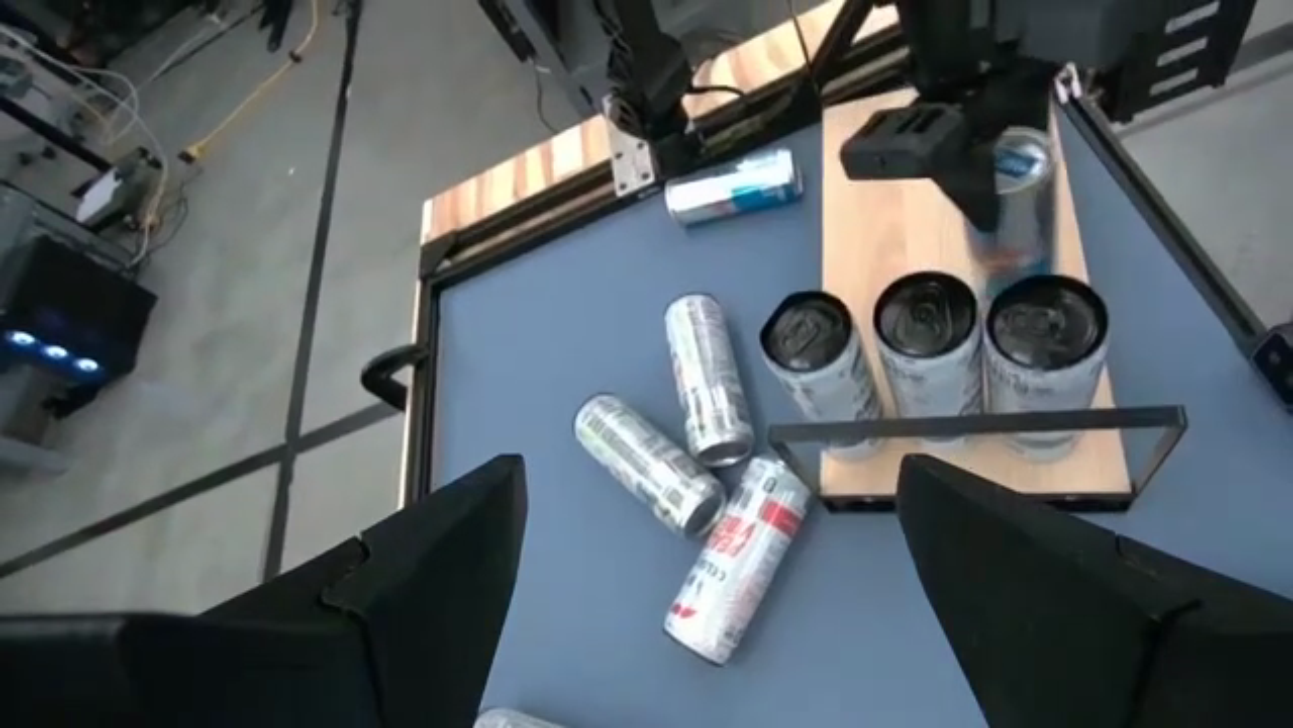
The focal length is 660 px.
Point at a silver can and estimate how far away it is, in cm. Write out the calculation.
Pixel: (649, 464)
Edge pixels: (626, 488), (670, 441)
Size in the image = √((670 - 626)² + (488 - 441)²) = 64 px
Physical size ≈ 5.6 cm
Depth = focal length × physical size / size in the image = 660 × 5.6 / 64 = 57.7 cm
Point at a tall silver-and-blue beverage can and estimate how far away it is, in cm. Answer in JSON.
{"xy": [1013, 251], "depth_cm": 41.0}
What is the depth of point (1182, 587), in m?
0.062
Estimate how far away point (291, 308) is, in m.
2.530
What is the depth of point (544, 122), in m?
2.351
